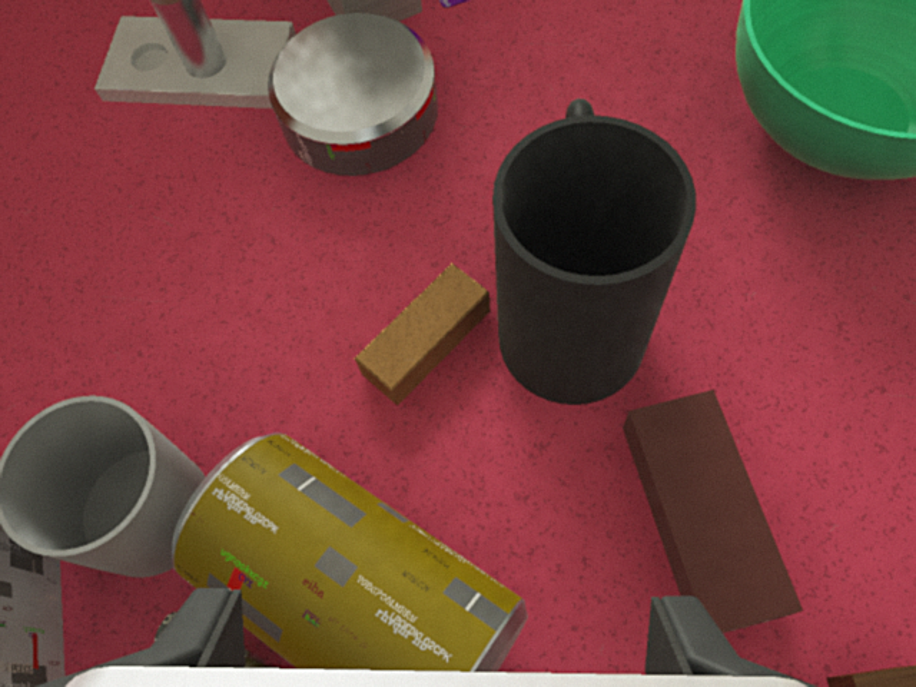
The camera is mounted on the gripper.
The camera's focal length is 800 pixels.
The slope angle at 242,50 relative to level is 0 deg.
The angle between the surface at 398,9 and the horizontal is 90 deg.
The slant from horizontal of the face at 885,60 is 39 deg.
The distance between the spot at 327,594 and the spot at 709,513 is 0.151 metres.
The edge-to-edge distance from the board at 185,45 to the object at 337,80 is 0.005 metres.
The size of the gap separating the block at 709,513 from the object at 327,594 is 0.063 metres.
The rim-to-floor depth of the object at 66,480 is 0.059 metres.
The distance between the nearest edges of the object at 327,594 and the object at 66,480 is 0.010 metres.
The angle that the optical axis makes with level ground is 66 deg.
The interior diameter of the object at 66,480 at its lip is 0.055 metres.
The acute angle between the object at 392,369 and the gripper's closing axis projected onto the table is 48 deg.
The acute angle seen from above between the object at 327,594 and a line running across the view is 35 deg.
